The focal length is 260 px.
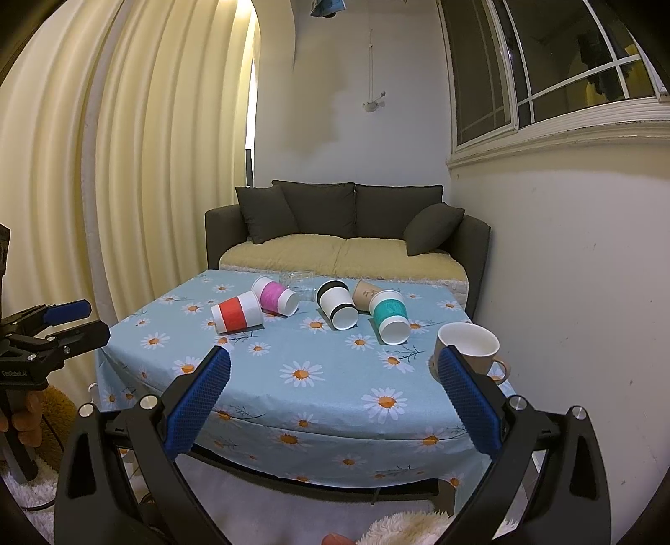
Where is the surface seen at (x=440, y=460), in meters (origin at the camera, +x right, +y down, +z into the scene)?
(0.171, 0.288, 0.304)

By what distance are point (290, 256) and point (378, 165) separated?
3.059ft

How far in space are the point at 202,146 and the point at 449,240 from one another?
148.5cm

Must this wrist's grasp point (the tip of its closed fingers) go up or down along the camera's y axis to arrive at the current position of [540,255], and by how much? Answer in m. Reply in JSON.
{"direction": "up", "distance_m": 0.107}

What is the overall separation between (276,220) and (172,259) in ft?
2.02

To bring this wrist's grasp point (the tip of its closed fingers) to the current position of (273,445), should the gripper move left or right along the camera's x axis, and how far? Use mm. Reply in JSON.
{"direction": "left", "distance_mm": 95}

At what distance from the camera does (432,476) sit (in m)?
0.33

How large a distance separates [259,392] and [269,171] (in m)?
1.74

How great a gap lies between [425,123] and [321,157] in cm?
76.4

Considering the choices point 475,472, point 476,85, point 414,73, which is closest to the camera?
point 475,472

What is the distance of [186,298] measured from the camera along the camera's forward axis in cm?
60.9

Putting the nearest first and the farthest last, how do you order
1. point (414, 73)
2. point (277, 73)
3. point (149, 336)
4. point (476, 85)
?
1. point (149, 336)
2. point (476, 85)
3. point (414, 73)
4. point (277, 73)

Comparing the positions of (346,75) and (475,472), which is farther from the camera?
(346,75)

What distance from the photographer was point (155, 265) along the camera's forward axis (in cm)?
103.8

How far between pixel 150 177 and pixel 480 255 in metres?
1.54

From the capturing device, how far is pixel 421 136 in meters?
1.47

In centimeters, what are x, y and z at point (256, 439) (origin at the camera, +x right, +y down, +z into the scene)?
(-12.0, 25.7, 34.2)

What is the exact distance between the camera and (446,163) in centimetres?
149.7

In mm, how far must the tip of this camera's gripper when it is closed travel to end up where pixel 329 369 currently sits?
277

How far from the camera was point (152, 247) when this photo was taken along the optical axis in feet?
3.30

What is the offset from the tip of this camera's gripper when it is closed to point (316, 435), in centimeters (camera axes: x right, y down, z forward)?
(-2.3, 18.4, 18.4)

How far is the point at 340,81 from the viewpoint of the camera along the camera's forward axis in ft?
4.68

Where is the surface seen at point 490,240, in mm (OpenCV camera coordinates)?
(699, -170, 973)

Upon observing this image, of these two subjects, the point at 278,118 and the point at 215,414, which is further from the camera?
the point at 278,118

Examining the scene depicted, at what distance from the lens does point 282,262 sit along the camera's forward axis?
3.719ft

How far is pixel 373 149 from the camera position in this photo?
5.126 feet

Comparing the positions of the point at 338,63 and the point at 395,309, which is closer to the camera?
the point at 395,309
